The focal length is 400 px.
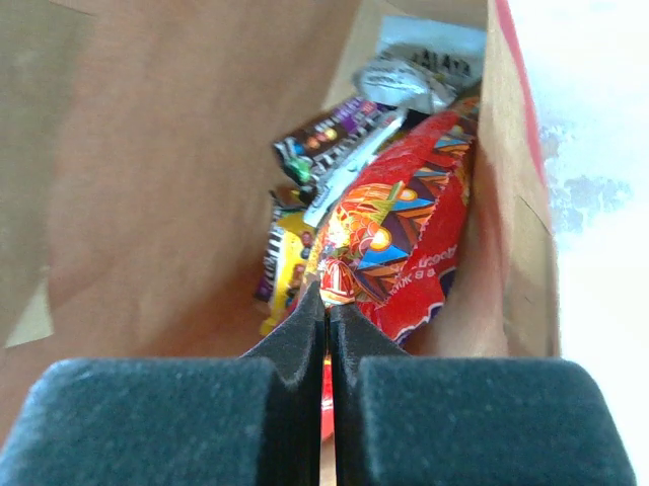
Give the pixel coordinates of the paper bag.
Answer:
(151, 152)

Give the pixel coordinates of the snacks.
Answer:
[340,137]

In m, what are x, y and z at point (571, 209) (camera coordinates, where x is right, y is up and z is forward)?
(0.163, 0.027, 0.267)

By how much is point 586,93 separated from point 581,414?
29.2 centimetres

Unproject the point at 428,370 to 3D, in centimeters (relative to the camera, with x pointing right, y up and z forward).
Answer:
(0.8, -1.0, 3.4)

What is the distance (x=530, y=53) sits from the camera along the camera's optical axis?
10.81 inches

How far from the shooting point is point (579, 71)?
0.26 meters

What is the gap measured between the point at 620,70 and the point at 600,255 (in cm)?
11.7

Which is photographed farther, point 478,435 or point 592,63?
point 592,63

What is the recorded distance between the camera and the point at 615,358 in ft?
0.85

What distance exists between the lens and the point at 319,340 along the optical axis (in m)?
0.10

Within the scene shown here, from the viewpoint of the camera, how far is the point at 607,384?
0.26 metres

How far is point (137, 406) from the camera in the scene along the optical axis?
0.03 metres

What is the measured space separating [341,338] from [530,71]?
27.2cm

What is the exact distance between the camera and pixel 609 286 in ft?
0.84

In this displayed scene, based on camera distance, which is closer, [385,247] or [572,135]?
[385,247]

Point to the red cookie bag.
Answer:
(406, 233)

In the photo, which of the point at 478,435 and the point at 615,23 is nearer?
the point at 478,435

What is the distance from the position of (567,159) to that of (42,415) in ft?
1.00

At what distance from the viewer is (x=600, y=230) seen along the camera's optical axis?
0.26 meters
